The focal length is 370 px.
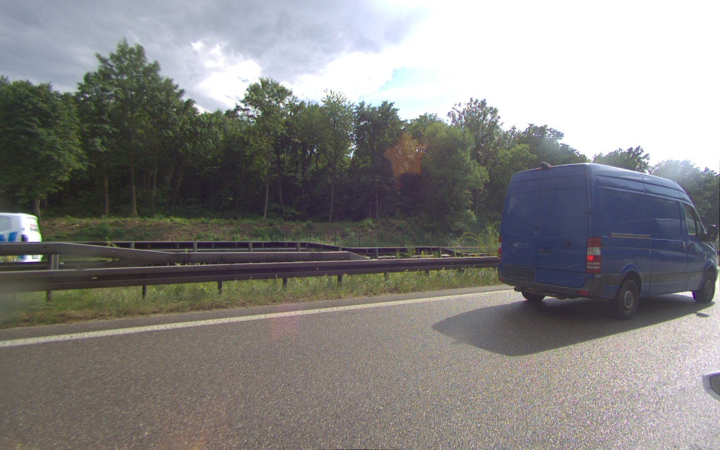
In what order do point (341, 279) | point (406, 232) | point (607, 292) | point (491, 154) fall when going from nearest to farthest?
1. point (607, 292)
2. point (341, 279)
3. point (406, 232)
4. point (491, 154)

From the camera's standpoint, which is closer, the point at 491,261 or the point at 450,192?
the point at 491,261

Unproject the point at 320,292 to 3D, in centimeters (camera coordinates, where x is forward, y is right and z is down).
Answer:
(779, -90, 131)

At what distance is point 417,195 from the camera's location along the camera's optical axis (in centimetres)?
5686

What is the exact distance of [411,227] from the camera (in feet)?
142

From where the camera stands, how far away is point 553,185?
584 centimetres

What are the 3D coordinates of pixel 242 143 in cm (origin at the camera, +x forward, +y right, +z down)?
(4861, -1584, -1072)

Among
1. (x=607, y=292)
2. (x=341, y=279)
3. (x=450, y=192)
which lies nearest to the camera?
(x=607, y=292)

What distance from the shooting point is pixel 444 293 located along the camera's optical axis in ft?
27.7

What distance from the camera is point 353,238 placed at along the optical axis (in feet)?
126

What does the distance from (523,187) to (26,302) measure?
26.8 feet

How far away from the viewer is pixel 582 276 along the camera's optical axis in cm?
592

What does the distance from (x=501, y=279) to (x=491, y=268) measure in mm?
268

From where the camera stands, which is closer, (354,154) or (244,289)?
(244,289)

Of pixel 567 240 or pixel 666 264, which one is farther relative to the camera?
pixel 666 264

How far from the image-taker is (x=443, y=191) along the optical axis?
45.0m

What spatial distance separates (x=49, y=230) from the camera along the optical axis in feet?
33.9

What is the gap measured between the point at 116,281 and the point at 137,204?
3932 cm

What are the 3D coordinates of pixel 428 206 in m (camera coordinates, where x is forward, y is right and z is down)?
(49.79, 8.89, -2.81)

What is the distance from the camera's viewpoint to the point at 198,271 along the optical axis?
6.93 meters

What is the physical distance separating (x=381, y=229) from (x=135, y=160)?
94.5 feet

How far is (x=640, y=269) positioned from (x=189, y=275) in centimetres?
808

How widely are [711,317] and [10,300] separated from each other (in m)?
12.1
